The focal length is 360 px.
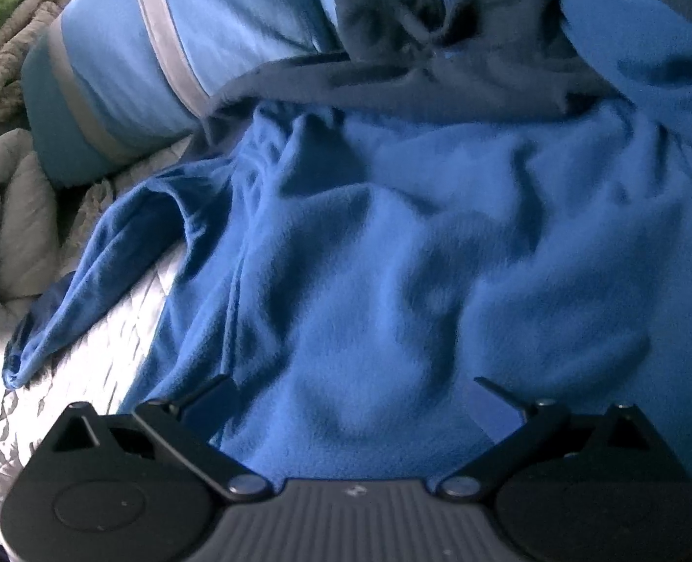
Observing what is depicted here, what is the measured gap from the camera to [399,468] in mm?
151

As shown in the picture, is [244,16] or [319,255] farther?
[244,16]

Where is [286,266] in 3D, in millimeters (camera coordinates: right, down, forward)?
(-37, -9, 227)

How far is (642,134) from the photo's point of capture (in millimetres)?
175

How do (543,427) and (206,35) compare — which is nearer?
(543,427)

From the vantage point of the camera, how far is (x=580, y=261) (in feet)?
0.515

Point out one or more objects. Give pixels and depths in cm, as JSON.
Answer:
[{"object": "quilted white bed", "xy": [91, 353], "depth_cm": 31.0}]

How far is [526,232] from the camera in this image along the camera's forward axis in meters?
0.186

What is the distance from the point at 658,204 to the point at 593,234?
0.156ft

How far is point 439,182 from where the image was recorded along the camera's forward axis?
0.777ft

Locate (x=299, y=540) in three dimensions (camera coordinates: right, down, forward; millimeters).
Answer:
(-7, 37, 43)

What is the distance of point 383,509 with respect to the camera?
0.050 metres

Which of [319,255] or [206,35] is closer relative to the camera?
[319,255]

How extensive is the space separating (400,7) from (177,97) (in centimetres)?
32.7

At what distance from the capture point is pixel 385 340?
0.627 ft

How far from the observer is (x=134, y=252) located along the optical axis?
1.053 ft

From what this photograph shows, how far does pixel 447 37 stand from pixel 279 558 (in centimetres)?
34.7

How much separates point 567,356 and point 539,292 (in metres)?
0.036
